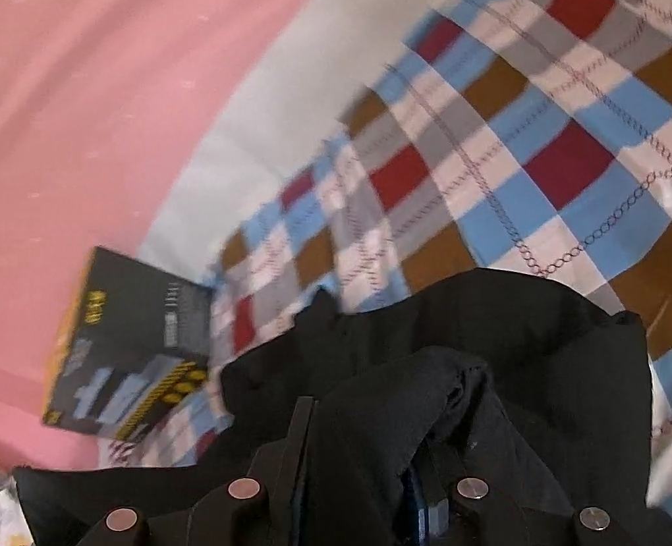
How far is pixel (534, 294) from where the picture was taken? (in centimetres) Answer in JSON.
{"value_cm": 23.2}
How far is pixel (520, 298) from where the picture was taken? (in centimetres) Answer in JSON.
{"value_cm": 23.4}
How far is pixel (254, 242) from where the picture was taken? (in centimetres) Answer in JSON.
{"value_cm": 63.8}
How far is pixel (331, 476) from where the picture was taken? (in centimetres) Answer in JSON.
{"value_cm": 8.2}
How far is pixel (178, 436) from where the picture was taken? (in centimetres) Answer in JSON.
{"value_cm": 63.5}
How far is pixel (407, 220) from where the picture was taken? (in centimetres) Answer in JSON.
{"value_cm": 42.4}
